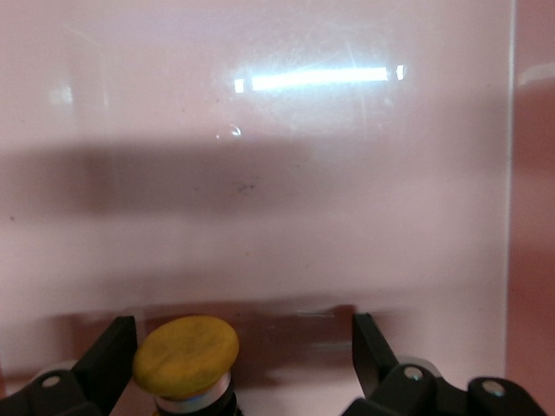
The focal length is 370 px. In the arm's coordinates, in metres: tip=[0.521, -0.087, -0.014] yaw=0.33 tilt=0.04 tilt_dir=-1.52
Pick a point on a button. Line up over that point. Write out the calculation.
Button: at (186, 351)
Spot straight below the gripper: (245, 323)
Gap right in the image ≈ -0.019 m
Gap up in the image ≈ 0.006 m (measured parallel to the ground, though from here the point appears below the landing spot)
Image right, in the arm's axes = (cos(yaw), sin(yaw)) = (cos(0.33), sin(0.33)) = (0.946, 0.324)
Image up, in the arm's axes = (-sin(yaw), cos(yaw)) = (-0.324, 0.946)
Move = gap right · image right + gap up · image up = -0.019 · (0.946, 0.324) + 0.006 · (-0.324, 0.946) = (-0.020, 0.000) m
Target = tip + move = (0.521, -0.087) + (-0.020, 0.000) = (0.501, -0.087) m
Distance to move = √((-0.020)² + 0.000²) = 0.02000 m
Lined up to begin with (within 0.02 m)? 0.02000 ≥ 0.02, so no
